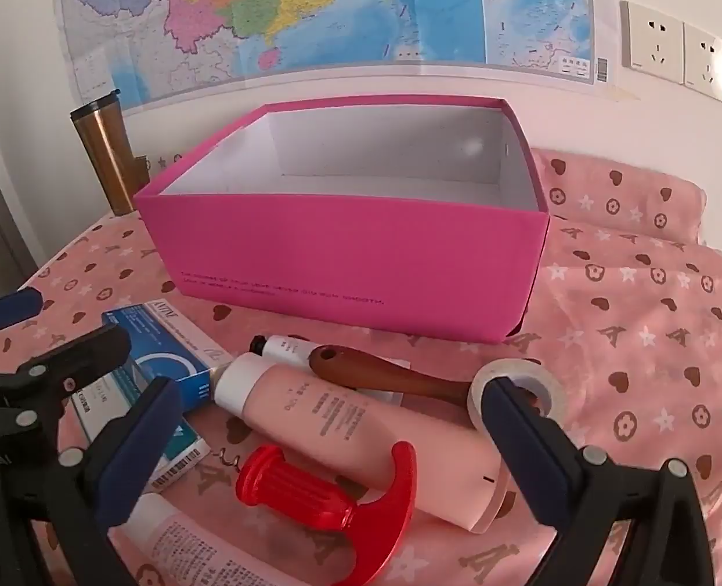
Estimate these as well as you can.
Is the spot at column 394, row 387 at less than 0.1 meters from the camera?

No.

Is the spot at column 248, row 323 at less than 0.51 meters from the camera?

Yes.

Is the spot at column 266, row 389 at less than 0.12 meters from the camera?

No.

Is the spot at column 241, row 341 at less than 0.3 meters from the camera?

Yes.

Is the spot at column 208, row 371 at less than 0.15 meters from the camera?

No.

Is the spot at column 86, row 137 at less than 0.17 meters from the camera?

No.

